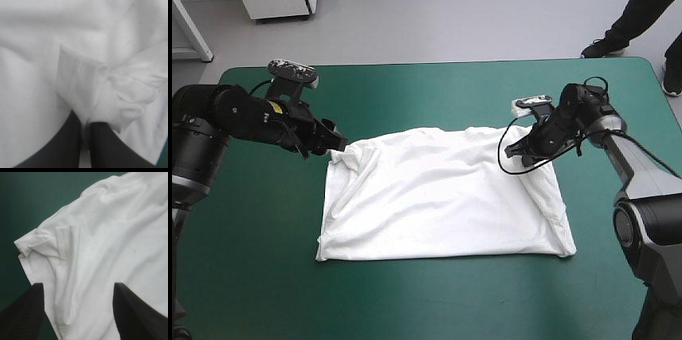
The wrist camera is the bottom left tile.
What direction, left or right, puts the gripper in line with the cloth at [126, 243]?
right
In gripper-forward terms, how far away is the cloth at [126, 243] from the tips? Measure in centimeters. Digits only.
25.0
